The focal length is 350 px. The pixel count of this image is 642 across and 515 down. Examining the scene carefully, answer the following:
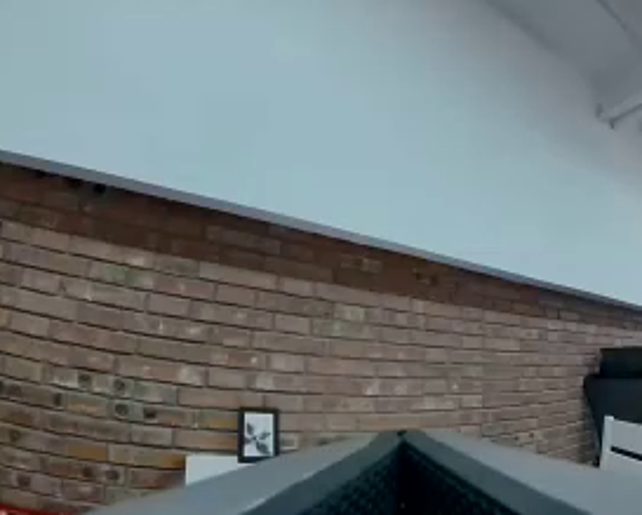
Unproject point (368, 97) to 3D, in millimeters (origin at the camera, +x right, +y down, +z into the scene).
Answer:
(154, -571, 1186)

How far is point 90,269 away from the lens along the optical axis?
3.035 ft

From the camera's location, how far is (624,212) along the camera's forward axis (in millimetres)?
1722

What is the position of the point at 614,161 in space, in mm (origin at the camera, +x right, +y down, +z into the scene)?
(1948, -661, 1826)

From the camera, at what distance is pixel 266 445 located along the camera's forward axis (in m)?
0.923

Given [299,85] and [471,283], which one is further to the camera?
[471,283]

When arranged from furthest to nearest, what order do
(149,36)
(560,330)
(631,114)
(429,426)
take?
(631,114)
(560,330)
(429,426)
(149,36)

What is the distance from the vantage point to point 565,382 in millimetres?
1408

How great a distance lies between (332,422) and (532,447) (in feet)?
3.123

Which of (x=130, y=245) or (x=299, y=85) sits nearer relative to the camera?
(x=130, y=245)

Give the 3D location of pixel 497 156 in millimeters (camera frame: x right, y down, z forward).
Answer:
(748, -442, 1363)

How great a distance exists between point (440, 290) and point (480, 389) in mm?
430

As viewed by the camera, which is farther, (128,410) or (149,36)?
(149,36)

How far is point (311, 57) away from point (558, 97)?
1.582m

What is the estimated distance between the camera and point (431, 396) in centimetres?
116.8

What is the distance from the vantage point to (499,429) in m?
1.226

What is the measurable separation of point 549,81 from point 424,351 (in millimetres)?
1799

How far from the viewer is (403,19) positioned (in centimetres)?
135.3

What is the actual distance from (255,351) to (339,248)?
1.399ft

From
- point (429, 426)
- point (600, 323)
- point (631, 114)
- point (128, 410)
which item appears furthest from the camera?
point (631, 114)

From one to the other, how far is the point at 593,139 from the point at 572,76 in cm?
50.9

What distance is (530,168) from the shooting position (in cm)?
143.7

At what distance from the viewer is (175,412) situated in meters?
0.914
